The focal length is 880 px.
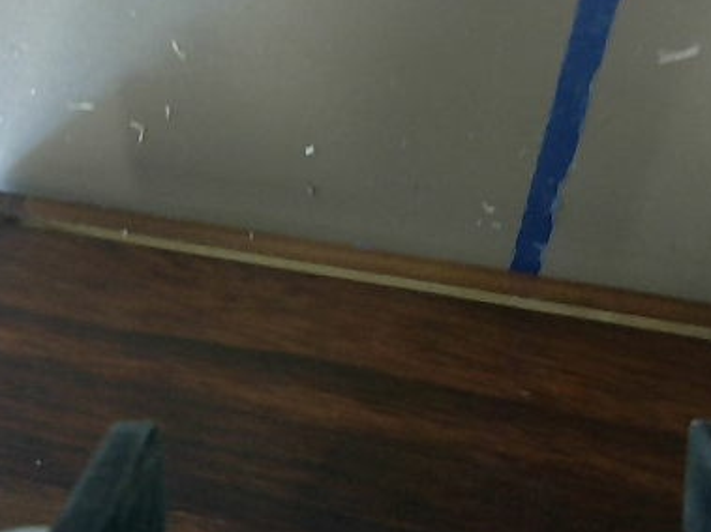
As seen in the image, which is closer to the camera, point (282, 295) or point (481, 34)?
point (481, 34)

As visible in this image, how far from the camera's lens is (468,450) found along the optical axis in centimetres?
22.5

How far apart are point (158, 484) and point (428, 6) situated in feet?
0.462

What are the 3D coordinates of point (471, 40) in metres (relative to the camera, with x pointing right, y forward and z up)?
(0.031, 0.230, 0.060)

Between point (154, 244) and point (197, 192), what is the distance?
22 millimetres

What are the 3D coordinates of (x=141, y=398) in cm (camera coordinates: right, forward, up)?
(-5.6, 23.3, -3.5)

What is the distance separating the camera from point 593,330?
260 mm

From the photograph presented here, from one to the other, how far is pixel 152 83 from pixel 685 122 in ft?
0.498

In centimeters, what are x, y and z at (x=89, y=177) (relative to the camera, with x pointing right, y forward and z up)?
(-8.7, 28.7, 2.9)

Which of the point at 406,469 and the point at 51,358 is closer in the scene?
the point at 406,469

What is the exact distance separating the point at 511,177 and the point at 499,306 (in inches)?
1.57

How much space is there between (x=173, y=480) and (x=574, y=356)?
0.379 feet

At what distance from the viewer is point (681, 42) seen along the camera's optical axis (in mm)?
219

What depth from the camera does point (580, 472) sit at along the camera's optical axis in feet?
0.727

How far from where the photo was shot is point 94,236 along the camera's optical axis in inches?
11.07

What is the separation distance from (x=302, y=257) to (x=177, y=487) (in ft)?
0.291

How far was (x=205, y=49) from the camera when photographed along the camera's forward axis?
9.75 inches

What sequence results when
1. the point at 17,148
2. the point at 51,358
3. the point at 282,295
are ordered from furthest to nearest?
the point at 17,148, the point at 282,295, the point at 51,358

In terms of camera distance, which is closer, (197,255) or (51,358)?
(51,358)

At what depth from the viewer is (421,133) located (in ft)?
0.825

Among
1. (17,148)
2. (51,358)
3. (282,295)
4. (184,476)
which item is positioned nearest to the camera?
(184,476)

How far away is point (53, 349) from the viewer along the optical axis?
24.5 cm

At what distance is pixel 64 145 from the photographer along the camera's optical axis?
0.921 feet
